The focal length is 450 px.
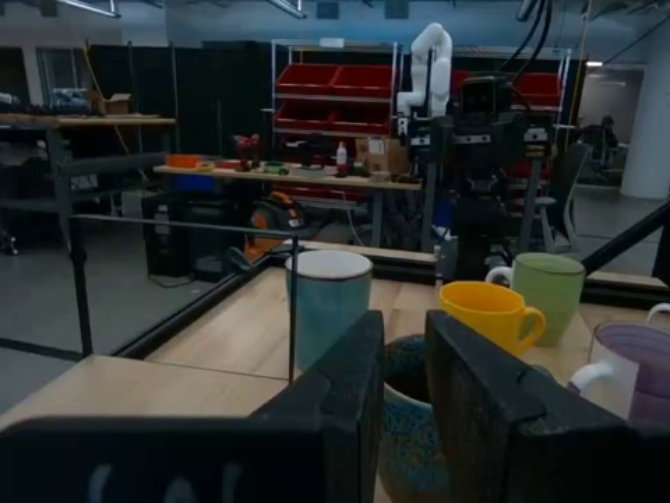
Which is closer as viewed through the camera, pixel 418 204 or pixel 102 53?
pixel 418 204

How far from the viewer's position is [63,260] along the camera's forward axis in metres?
3.58

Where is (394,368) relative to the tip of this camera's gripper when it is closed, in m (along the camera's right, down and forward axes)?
(0.026, 0.068, 0.229)

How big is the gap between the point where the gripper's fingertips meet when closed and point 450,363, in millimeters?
26

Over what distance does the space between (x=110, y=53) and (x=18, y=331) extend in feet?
9.14

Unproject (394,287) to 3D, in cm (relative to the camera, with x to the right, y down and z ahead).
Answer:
(10.2, 6.1, 76.6)

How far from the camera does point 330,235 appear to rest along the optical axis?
3.44 meters

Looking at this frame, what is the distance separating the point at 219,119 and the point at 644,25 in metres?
4.16

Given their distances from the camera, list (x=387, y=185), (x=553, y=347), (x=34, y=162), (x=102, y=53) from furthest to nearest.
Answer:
(x=102, y=53) → (x=34, y=162) → (x=387, y=185) → (x=553, y=347)

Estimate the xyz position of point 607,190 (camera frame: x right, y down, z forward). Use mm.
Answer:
(3198, -713, 5040)

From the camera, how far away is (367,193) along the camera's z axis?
3.48 meters

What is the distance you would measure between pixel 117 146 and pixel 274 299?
12.128 ft

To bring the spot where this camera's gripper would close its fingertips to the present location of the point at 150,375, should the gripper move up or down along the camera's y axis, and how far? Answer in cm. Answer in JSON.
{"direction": "down", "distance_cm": 8.9}

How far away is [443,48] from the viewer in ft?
8.53

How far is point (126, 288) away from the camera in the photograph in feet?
10.17

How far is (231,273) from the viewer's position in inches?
30.48

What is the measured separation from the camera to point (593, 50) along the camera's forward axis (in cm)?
431.8

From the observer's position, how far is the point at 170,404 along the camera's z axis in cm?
37.1

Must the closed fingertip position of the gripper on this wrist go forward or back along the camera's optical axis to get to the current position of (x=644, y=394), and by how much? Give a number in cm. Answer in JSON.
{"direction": "forward", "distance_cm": 22.3}

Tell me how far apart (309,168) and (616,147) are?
3.27 metres

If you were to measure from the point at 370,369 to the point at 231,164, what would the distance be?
3.53 meters

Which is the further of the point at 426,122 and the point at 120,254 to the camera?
the point at 120,254

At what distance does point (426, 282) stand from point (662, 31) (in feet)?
16.40

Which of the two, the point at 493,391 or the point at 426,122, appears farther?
the point at 426,122

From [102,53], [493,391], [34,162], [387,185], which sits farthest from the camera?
[102,53]

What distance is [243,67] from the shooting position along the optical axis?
3.83 metres

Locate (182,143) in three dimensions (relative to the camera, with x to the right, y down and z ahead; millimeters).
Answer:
(-1306, -932, 4013)
